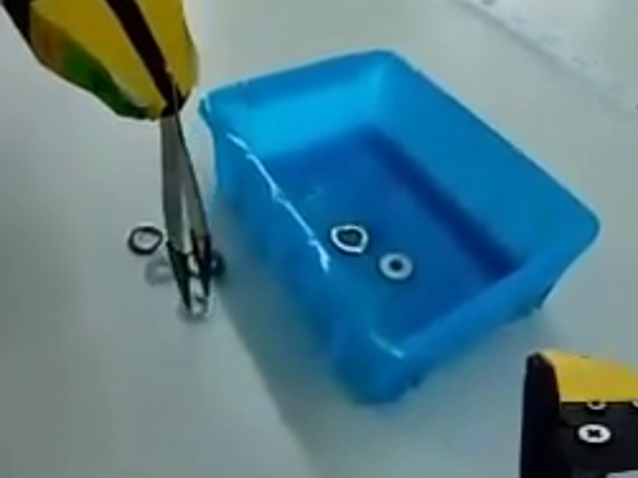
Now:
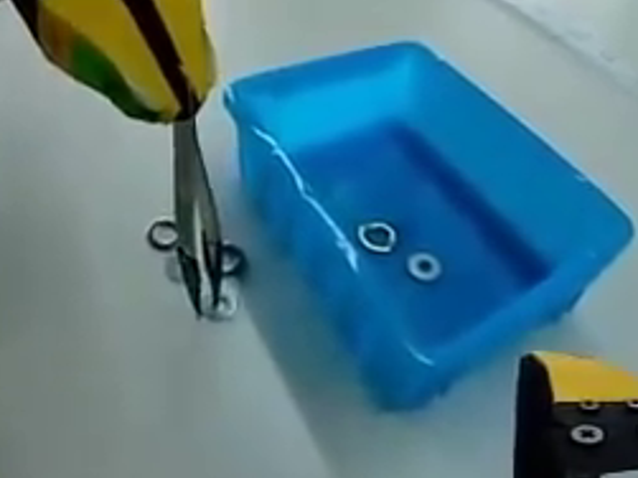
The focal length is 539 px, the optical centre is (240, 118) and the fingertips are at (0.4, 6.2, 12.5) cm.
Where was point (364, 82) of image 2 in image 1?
[337, 91]
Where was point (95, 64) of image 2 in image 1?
[85, 66]
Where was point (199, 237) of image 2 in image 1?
[187, 232]
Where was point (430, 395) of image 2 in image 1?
[403, 388]
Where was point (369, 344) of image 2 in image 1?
[342, 340]
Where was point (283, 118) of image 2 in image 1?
[256, 126]
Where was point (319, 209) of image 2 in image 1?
[293, 212]
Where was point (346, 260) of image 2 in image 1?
[319, 261]
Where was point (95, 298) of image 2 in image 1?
[79, 301]
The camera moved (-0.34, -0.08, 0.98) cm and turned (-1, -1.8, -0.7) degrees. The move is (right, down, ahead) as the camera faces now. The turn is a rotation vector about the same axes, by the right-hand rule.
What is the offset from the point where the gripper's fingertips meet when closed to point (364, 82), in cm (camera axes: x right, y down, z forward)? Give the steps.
Match in image 1: (337, 91)
Lens distortion: small
Without the rotation = (337, 91) rotated by (1, 1.8, 0.7) degrees = (355, 83)
Shift in x = 355 - 364 = -9 px, too small to triangulate
Depth by eye ~ 29.1 cm
Right of the camera ~ 6.9 cm
Down from the camera ~ -2.0 cm
From the fingertips = (right, down, depth) - fingertips = (6.9, -2.0, 29.1) - (0.4, 6.2, 12.5) = (6.5, -8.2, 16.6) cm
Is that point where the fingertips would close? no
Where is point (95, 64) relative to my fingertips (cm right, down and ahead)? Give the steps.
Match in image 1: (85, 66)
Lens distortion: small
Without the rotation = (85, 66) rotated by (1, 1.8, 0.7) degrees = (104, 55)
Shift in x = 104 - 95 = 9 px, too small to triangulate
Depth by eye ~ 14.2 cm
Right of the camera = (x - centre x) * depth / focal length = (95 - 240) * 14.2 / 539 = -3.8 cm
Down from the camera = (y - centre y) * depth / focal length = (64 - 118) * 14.2 / 539 = -1.4 cm
From the fingertips = (right, down, depth) - fingertips = (-3.8, -1.4, 14.2) - (0.4, 6.2, 12.5) = (-4.2, -7.6, 1.7) cm
Is that point where the fingertips would close? no
